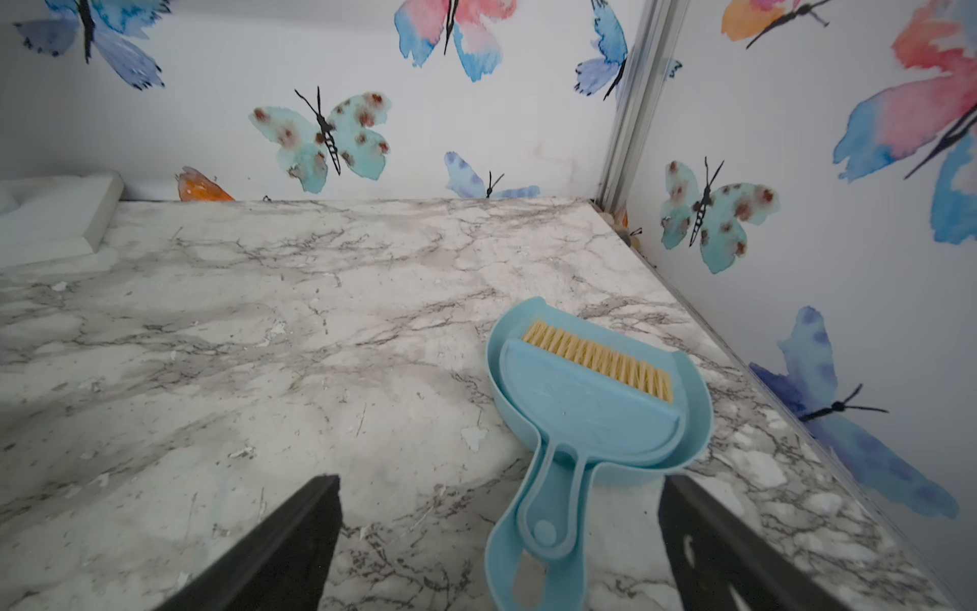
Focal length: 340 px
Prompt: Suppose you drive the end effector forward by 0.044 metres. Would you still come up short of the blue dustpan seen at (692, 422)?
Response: Yes

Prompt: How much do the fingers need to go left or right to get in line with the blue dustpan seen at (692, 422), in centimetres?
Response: right 11.8

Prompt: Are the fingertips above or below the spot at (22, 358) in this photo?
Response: Below

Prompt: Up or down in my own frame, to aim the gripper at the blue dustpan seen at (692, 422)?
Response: down

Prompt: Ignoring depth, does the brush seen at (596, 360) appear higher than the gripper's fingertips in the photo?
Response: Yes

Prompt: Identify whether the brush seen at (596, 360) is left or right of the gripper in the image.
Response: right

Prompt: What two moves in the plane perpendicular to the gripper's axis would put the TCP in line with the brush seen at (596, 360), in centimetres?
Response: right 7.1 / down 4.9

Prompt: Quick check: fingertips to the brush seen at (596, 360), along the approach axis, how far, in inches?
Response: 5.2

